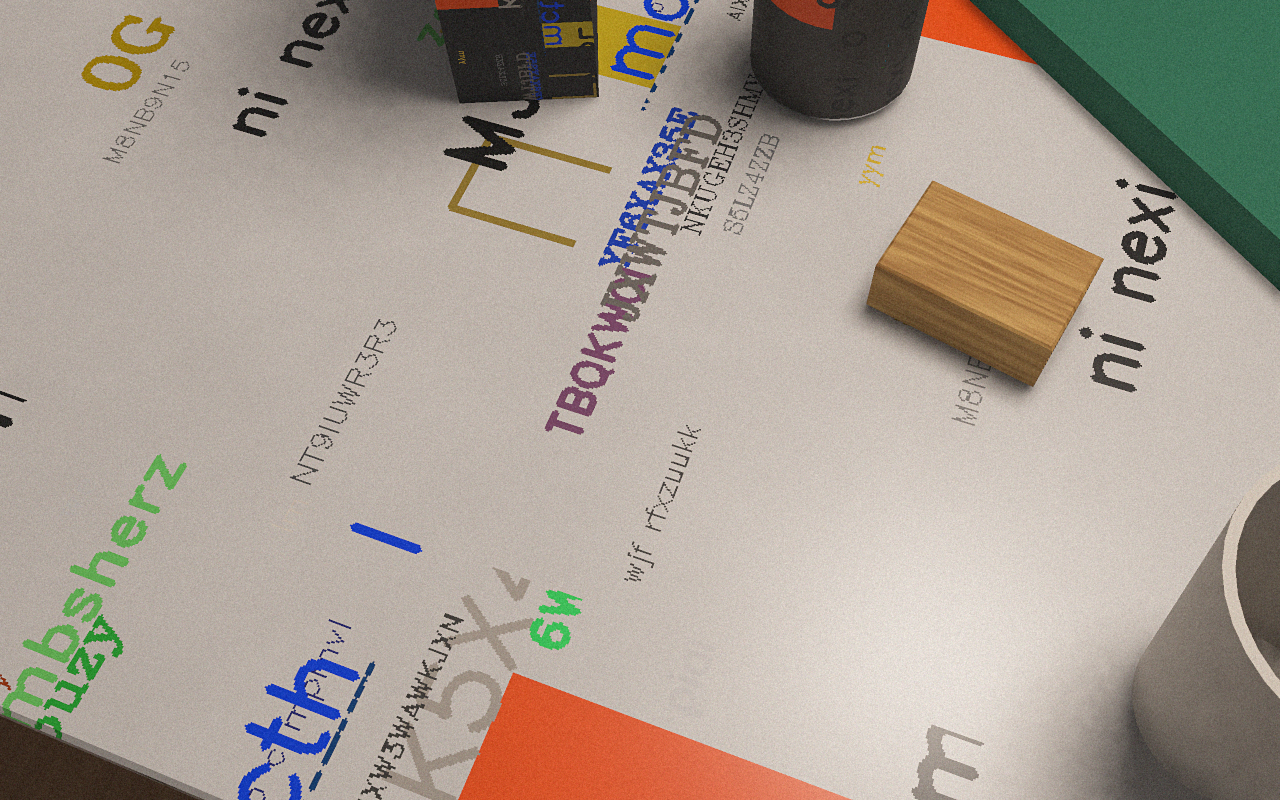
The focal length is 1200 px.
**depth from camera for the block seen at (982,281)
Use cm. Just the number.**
40.9

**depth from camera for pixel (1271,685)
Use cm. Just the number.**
26.7

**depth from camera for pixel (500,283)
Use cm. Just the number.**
44.7

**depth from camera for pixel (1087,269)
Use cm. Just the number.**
41.0

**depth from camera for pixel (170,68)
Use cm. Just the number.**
50.4

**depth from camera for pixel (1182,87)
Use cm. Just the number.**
47.7

